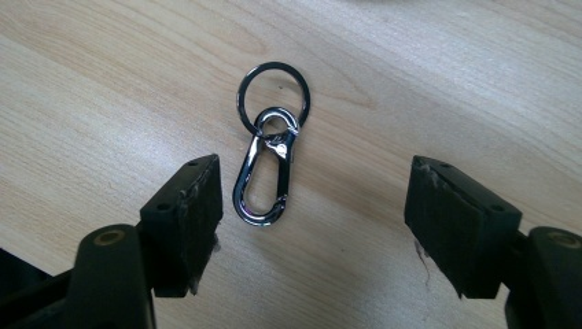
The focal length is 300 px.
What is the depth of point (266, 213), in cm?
12.5
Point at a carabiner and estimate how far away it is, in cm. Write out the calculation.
Location: (277, 143)
Opposite edges: (253, 223), (279, 107)
Apparent size = sqrt((279 - 253)**2 + (223 - 107)**2) = 119 px
Real size ~ 4.9 cm
Depth = focal length * real size / apparent size = 300 * 4.9 / 119 = 12.4 cm
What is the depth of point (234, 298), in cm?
13.2
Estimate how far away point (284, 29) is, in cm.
12.3
